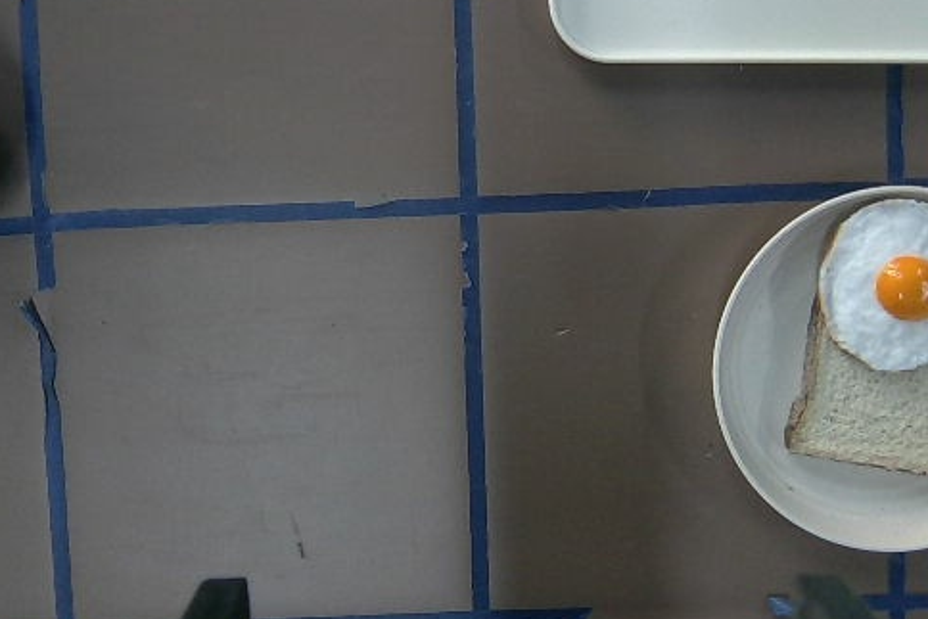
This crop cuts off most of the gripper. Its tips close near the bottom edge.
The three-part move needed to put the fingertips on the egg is 23 cm right, 3 cm up and 31 cm forward.
